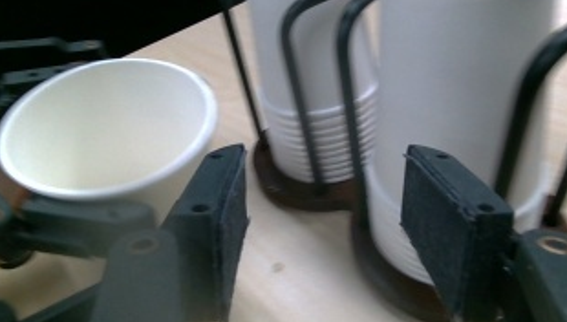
Operator: Judging by depth only, is the surface at x=262, y=242 nearer to the viewer than the held cup seen at x=101, y=127?
Robot: no
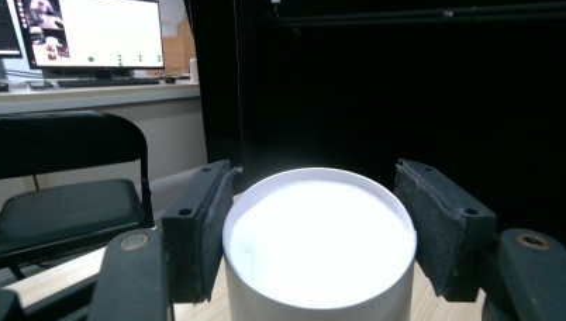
Operator: Judging by depth only, is the uppermost cup seen at x=320, y=244 nearer to the viewer than the surface at x=304, y=161?
Robot: yes
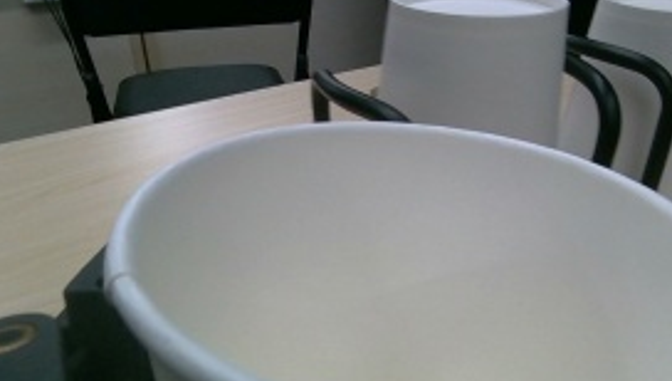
Operator: Judging by depth only, is the surface at x=243, y=3 nearer to the viewer than the cup seen at x=441, y=308?
Robot: no
